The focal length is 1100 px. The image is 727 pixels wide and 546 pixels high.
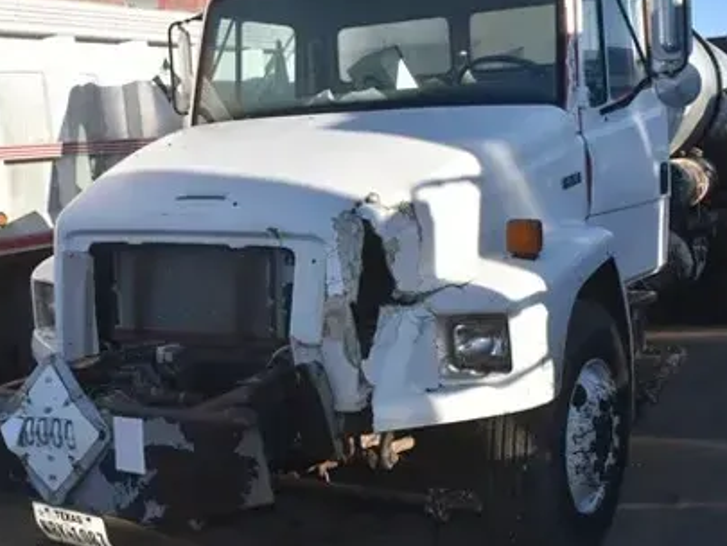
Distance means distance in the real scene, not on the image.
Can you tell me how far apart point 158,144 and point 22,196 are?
1.66 metres

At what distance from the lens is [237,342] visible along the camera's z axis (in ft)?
12.5

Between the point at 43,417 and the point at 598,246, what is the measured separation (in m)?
2.11

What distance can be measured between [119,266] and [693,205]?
4663 millimetres

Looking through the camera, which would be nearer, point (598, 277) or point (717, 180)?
point (598, 277)

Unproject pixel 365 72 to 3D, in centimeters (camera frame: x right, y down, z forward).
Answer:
(1, -86, 469)

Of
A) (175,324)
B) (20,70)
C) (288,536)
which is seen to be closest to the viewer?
(175,324)

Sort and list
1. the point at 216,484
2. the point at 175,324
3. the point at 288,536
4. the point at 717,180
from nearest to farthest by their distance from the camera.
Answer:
1. the point at 216,484
2. the point at 175,324
3. the point at 288,536
4. the point at 717,180

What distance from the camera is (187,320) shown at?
3905 mm

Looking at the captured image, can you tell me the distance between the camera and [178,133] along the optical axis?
4.81 metres

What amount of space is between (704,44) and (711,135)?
30.1 inches

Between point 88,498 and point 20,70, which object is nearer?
point 88,498

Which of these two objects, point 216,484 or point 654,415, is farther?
point 654,415

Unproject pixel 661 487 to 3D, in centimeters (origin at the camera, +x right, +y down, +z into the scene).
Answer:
(138, 99, 506)

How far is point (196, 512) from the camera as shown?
3306mm

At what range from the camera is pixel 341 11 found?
4.77 meters

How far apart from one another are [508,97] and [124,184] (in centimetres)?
155

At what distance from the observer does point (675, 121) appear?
690 centimetres

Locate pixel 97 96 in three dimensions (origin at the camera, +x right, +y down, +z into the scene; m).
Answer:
(-1.56, -1.04, 6.49)

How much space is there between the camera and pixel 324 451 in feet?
11.6

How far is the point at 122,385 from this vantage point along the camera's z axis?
3748mm

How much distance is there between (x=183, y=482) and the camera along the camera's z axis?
328 centimetres

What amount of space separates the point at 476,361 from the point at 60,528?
1.46 m
